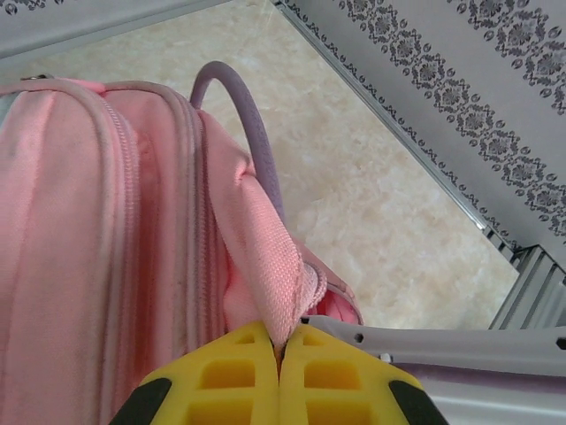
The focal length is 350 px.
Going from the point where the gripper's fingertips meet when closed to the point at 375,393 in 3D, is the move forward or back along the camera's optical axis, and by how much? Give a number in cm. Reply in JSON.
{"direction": "back", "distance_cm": 3.4}

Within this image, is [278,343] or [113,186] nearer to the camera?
[278,343]

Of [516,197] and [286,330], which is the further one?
[516,197]

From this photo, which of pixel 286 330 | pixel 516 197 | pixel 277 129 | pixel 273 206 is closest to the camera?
pixel 286 330

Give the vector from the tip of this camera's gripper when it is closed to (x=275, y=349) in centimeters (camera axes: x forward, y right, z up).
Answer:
(-1.6, -0.1, 0.4)

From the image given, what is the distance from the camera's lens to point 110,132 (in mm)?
137

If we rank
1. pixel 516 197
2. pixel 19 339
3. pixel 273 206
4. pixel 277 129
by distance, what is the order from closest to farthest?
pixel 273 206, pixel 19 339, pixel 277 129, pixel 516 197

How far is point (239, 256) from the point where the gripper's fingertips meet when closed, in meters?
0.029

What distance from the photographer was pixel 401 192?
0.580 meters

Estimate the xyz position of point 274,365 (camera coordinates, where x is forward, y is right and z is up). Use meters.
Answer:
(0.069, -0.001, -0.030)

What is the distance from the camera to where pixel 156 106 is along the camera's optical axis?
0.477 feet

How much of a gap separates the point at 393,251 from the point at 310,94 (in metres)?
0.299

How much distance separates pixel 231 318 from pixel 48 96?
0.398ft

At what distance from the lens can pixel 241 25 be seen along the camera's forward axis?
2.011 feet

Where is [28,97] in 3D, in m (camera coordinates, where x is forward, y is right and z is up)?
(0.147, -0.106, 0.050)

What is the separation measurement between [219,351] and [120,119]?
109 mm

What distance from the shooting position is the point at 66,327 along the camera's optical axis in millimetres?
123

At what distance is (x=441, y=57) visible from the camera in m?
0.584

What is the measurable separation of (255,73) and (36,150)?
491 mm

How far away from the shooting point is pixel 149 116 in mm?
145

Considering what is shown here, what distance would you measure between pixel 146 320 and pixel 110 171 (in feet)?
0.191

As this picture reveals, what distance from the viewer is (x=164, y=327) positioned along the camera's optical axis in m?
0.123

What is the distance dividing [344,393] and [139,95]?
0.142 meters

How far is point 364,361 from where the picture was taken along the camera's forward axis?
7.1cm

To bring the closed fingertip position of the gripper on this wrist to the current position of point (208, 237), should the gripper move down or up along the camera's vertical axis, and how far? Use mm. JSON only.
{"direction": "up", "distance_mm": 26}

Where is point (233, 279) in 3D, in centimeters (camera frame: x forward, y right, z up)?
(11.8, -1.5, -2.2)

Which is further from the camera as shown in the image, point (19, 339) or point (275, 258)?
point (19, 339)
